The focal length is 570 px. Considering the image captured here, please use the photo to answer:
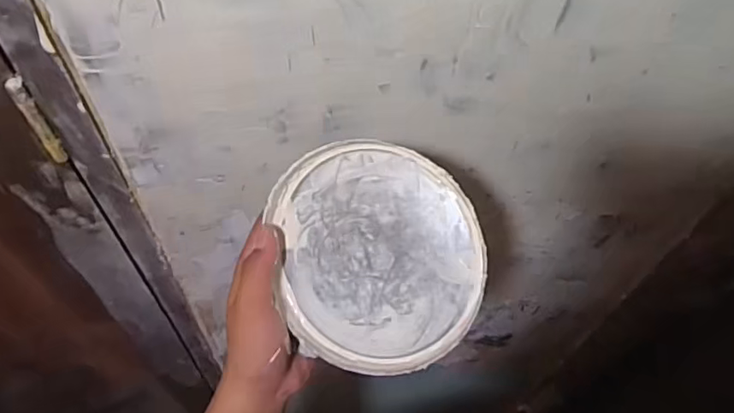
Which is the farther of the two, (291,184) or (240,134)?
(240,134)

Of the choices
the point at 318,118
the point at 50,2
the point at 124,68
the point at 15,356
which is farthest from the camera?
the point at 15,356

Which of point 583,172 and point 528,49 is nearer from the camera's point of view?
point 528,49

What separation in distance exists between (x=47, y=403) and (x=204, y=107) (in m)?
1.844

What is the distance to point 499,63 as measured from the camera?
412 millimetres

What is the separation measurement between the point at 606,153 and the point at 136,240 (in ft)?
1.500

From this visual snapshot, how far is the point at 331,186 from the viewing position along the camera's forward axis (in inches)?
14.97

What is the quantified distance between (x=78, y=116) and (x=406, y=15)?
0.251 m

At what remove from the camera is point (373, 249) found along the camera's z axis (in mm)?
374

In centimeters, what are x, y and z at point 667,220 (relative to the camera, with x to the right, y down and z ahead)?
(33.1, 1.6, 62.5)

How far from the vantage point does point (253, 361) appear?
37.4 cm

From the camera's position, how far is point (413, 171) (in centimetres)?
35.4

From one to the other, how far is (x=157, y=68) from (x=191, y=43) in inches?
1.33

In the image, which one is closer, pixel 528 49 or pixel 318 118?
pixel 528 49

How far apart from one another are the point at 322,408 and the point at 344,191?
45.87 inches

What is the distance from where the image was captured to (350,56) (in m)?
0.400

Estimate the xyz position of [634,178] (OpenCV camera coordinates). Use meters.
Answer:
(0.265, -0.028, 0.562)

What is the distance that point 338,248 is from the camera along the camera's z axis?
38.3 cm

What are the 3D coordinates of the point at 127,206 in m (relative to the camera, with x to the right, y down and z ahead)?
(-0.217, 0.000, 0.514)

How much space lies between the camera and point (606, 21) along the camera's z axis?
389 mm

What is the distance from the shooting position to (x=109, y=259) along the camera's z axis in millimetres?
607

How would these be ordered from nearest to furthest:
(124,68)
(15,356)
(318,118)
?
1. (124,68)
2. (318,118)
3. (15,356)

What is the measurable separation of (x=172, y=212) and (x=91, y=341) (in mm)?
1557
